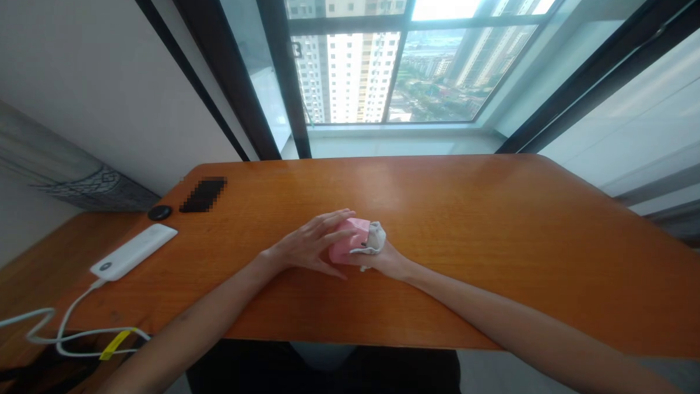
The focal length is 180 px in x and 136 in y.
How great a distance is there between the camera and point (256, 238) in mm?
400

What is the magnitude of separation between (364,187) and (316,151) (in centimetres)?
184.1

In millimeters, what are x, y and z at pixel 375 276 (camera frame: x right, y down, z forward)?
(44, 185, 329)

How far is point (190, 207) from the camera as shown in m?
0.46

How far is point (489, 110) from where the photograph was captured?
1933 mm

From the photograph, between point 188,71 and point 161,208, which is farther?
point 161,208

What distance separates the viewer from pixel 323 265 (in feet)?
1.01

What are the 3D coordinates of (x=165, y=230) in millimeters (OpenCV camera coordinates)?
(-447, 107, 394)

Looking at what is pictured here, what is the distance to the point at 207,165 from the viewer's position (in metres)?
0.62

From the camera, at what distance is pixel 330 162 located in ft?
2.10

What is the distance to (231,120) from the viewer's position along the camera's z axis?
1.712 feet

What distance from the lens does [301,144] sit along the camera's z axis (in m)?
0.71

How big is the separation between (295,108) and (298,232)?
54.8 centimetres

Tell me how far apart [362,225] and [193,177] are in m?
0.62

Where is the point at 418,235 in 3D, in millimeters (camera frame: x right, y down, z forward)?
(148, 111, 413)

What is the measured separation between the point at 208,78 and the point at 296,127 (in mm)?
282

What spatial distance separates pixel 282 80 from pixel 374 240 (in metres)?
0.64

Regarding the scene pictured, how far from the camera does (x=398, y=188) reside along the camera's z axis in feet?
1.70

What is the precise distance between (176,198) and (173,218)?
0.312 ft
